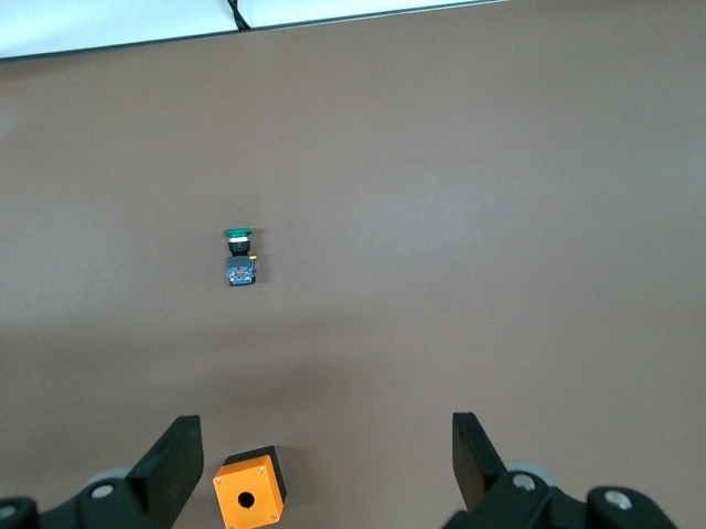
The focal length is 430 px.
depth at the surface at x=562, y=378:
61.3 cm.
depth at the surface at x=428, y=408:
61.7 cm.
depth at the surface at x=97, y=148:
61.4 cm.
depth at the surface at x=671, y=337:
61.0 cm.
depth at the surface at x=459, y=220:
61.1 cm.
